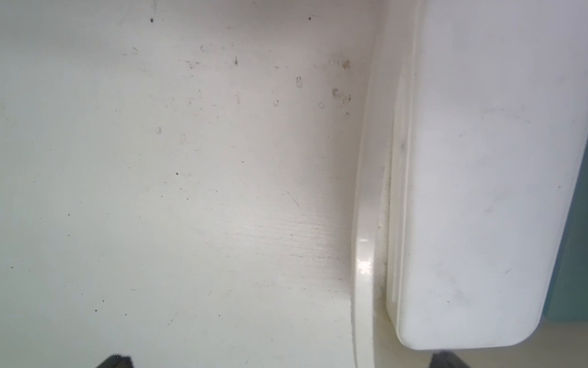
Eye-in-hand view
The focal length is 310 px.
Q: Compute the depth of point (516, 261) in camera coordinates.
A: Point (516, 261) sits about 16.9 cm away.
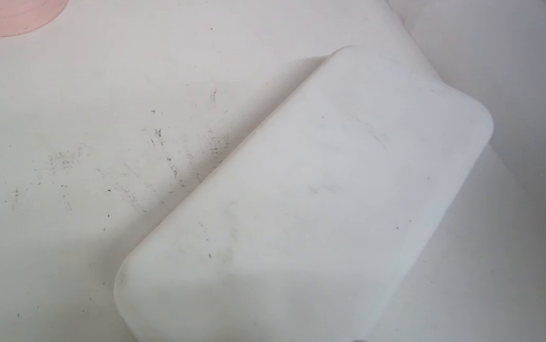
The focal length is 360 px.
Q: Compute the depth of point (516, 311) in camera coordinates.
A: Point (516, 311) sits about 19.5 cm away.
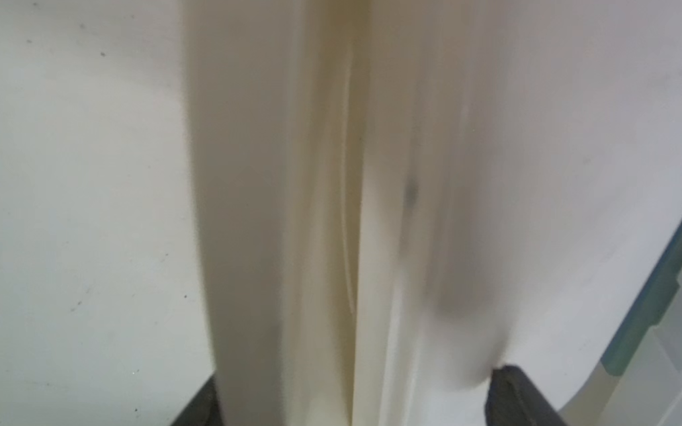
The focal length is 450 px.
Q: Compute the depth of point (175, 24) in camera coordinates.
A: Point (175, 24) sits about 10.9 cm away.
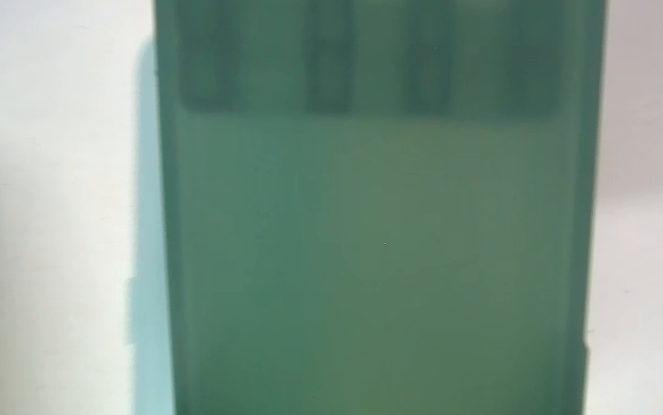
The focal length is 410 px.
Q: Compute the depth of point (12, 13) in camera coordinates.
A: Point (12, 13) sits about 18.5 cm away.
